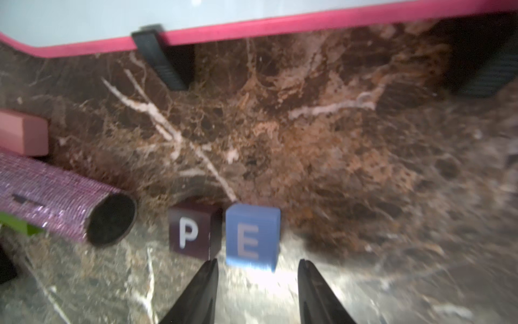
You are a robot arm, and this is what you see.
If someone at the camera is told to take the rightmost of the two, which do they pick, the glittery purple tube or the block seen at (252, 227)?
The block.
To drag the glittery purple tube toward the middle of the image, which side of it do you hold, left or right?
Right.
